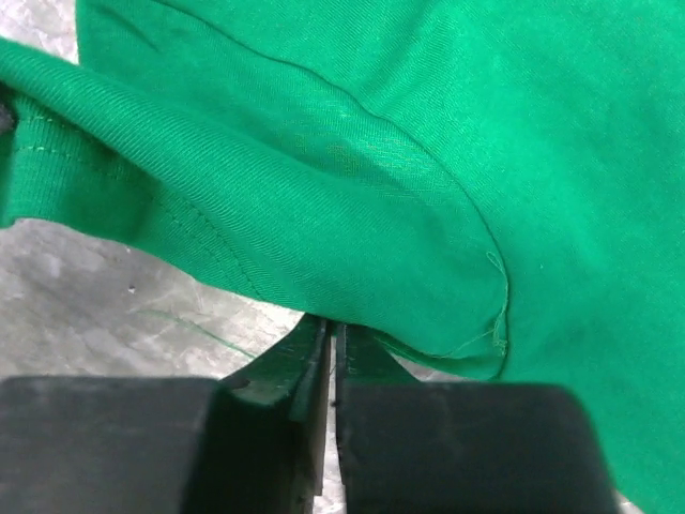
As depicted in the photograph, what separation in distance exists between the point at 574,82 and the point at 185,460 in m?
0.140

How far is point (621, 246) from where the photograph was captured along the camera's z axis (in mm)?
130

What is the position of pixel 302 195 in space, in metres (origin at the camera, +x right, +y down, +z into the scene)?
(-0.013, -0.016, 0.112)

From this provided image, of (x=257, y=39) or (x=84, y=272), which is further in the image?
(x=84, y=272)

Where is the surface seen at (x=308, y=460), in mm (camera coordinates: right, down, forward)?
(-7, 33, 67)

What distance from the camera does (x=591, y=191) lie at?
0.423 feet

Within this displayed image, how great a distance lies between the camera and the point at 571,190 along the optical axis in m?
0.129

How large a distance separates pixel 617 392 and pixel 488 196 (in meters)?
0.077

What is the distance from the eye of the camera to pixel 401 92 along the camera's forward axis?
0.131 meters

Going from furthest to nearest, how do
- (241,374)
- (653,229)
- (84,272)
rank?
(84,272)
(653,229)
(241,374)

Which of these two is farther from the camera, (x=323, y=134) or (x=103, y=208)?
(x=323, y=134)

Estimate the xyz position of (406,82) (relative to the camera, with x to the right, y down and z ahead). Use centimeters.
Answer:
(1.7, -5.4, 13.1)

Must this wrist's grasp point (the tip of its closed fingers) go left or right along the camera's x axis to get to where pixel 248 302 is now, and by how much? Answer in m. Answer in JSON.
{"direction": "left", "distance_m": 0.033}

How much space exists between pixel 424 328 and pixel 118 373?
0.129 meters

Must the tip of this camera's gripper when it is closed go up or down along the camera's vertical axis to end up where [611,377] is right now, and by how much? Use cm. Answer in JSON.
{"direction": "down", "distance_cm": 2.1}

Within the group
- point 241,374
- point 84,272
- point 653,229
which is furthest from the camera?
point 84,272

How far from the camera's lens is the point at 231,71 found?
137mm

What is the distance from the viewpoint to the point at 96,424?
32 mm

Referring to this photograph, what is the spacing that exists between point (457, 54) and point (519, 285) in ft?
0.243

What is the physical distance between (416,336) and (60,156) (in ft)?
0.341

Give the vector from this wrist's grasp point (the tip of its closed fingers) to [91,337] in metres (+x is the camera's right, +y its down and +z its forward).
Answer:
(-0.101, 0.016, 0.022)

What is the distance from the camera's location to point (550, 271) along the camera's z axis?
5.17 inches

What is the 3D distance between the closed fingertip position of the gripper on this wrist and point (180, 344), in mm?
66

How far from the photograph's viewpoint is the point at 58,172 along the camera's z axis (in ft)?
0.293

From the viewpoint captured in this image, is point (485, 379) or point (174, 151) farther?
point (485, 379)

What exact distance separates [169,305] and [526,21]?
0.515 feet

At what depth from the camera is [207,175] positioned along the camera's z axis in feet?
0.324
